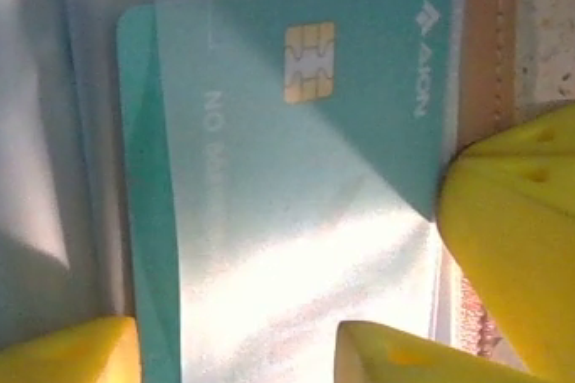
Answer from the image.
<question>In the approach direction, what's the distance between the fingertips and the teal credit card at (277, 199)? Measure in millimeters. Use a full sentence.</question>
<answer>In the gripper's forward direction, the gap from the tips to the teal credit card at (277, 199) measures 16 mm.</answer>
